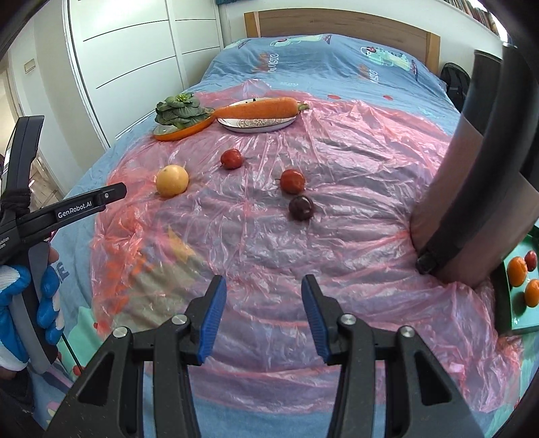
Prompt: If the dark plum is tapped gently on its right side as the camera sees it, so it shifts a bit, are the yellow round fruit at (x=172, y=180) and the dark plum closer together or further apart afterwards?
Response: Closer together

Prompt: Tracing a straight line with your finger from the dark plum toward the yellow round fruit at (x=172, y=180), do you move right or left?
Response: Left

